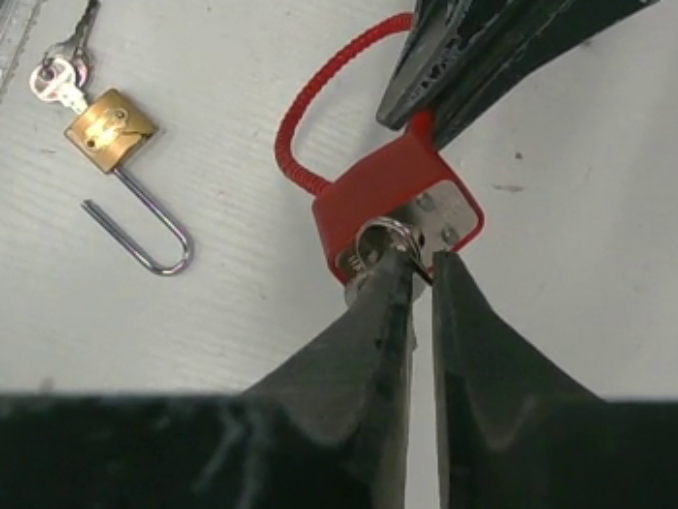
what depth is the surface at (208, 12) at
Approx. 13.7 in.
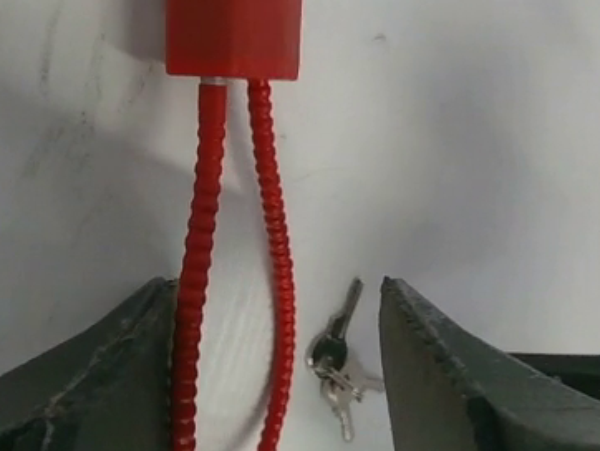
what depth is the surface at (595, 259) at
Approx. 13.5 in.
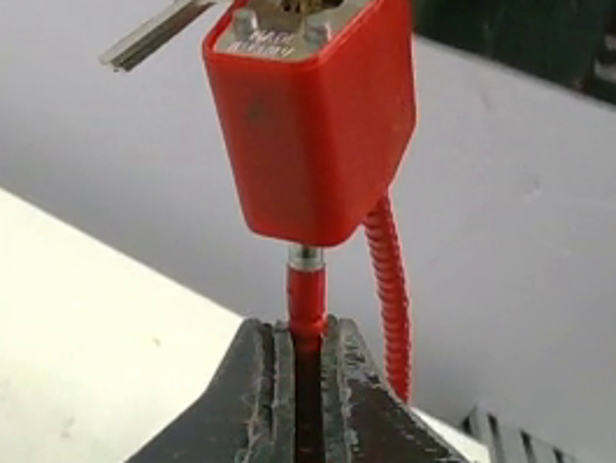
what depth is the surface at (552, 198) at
Approx. 24.2 in.
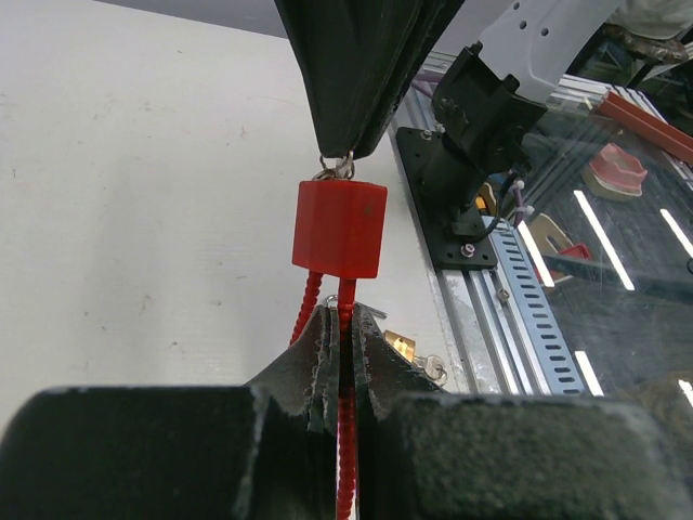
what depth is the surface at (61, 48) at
Approx. 16.9 in.
